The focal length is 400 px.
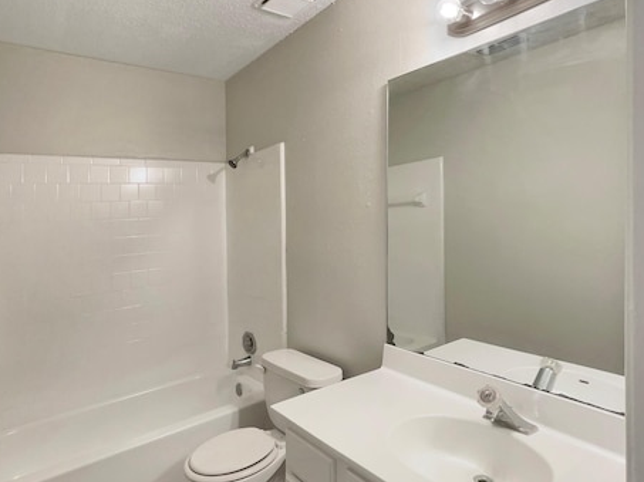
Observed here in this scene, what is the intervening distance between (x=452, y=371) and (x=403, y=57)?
116 cm

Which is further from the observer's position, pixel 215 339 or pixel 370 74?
pixel 215 339

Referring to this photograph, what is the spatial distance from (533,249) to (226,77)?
2.28 metres

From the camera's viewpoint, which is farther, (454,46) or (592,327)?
(454,46)

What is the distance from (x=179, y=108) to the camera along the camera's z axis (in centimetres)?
262

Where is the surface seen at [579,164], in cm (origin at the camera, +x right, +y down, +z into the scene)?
(71, -21, 113)

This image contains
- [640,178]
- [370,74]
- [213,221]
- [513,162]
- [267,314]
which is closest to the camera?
[640,178]

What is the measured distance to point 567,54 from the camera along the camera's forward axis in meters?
1.14

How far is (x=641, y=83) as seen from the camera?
30 centimetres

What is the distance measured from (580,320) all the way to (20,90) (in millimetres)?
2744

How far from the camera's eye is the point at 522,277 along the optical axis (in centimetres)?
125

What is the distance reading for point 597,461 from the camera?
98cm

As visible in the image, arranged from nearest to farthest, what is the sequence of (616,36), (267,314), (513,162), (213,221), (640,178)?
(640,178), (616,36), (513,162), (267,314), (213,221)

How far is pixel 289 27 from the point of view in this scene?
2.08 meters

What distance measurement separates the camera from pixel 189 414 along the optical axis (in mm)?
2523

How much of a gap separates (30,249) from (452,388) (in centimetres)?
223

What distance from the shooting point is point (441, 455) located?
3.88 feet

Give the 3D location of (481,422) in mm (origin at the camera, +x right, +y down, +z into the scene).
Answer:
(463, 535, 1164)

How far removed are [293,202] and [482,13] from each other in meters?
1.18

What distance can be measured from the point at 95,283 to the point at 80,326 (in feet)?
0.85

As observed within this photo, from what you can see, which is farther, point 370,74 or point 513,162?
point 370,74

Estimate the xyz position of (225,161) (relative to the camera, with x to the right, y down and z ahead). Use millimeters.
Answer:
(-691, -559, 2817)

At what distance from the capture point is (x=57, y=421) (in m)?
2.15
